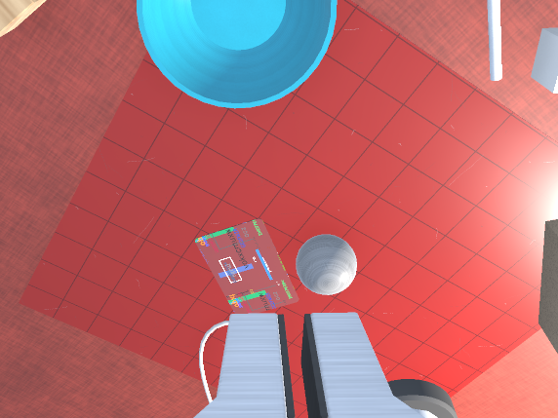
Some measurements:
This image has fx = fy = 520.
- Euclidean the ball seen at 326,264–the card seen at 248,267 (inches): 2.9
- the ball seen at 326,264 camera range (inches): 13.8
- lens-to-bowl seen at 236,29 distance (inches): 11.8
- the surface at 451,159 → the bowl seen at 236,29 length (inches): 6.5
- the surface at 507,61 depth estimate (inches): 12.7
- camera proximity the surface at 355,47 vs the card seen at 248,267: surface at 355,47
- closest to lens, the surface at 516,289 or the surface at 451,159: surface at 451,159
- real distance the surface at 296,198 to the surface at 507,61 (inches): 6.1
